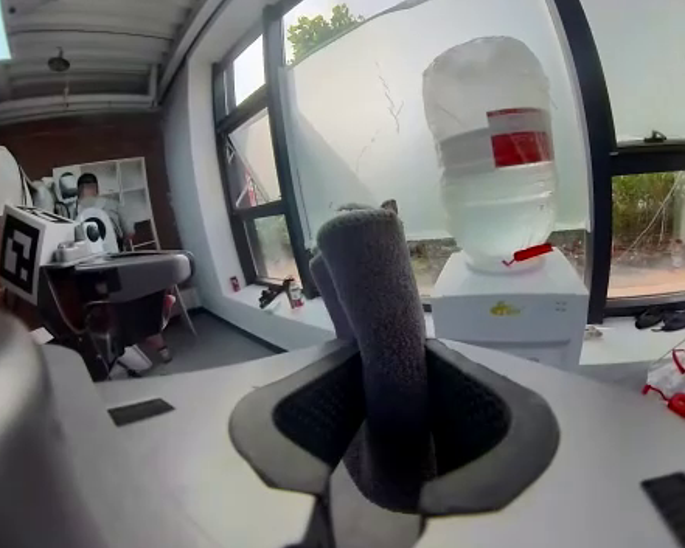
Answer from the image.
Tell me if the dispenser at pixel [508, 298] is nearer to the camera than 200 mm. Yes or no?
no
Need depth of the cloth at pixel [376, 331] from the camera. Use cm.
9.0 cm
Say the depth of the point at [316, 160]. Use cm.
141.3 cm
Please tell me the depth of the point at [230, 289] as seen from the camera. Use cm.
236.3 cm
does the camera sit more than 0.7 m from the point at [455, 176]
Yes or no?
no
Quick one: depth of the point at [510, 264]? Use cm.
39.6 cm
